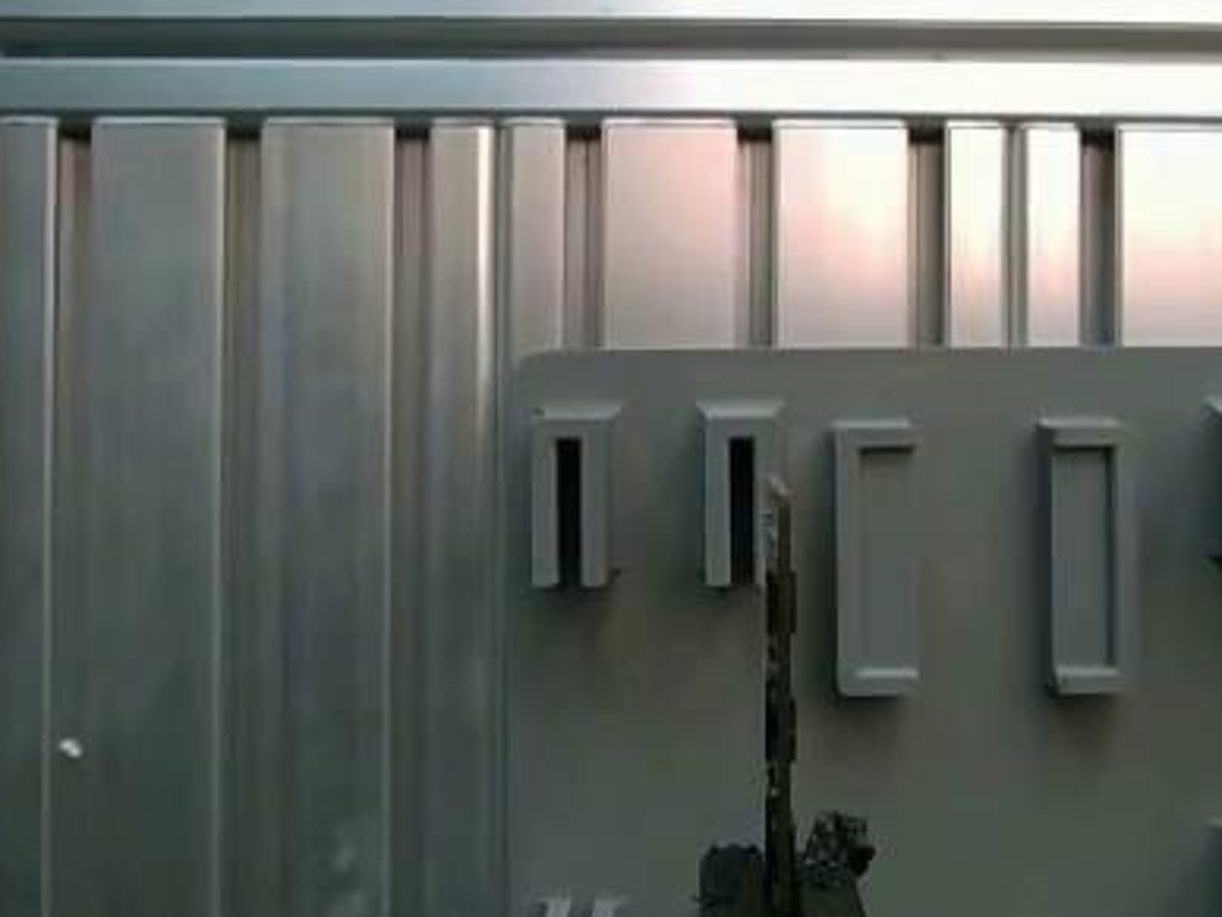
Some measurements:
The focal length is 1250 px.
Prompt: Would you mind estimating how wide the narrow slotted block seen at (873, 449) is, in centimeters? Just the number.
Response: 1.8

Prompt: Please, the length of the narrow slotted block seen at (873, 449), in centimeters? Just the number.
Response: 5.8

